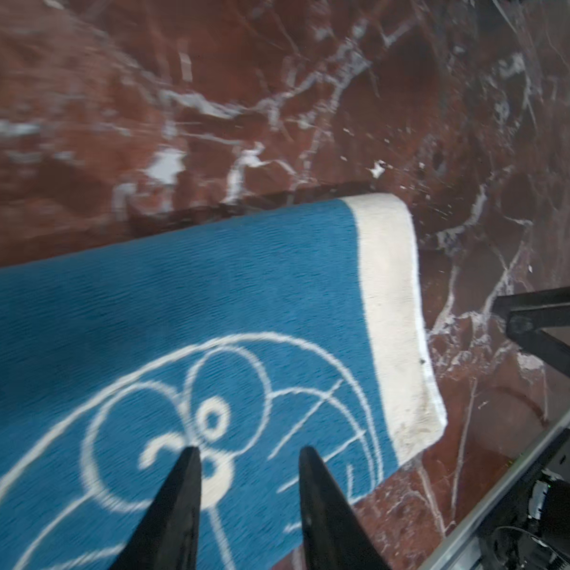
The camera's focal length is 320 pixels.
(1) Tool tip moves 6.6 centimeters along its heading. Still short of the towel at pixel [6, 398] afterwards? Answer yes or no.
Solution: no
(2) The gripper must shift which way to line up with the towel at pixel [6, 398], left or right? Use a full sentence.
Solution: With respect to the fingers, the towel at pixel [6, 398] is located on the left.
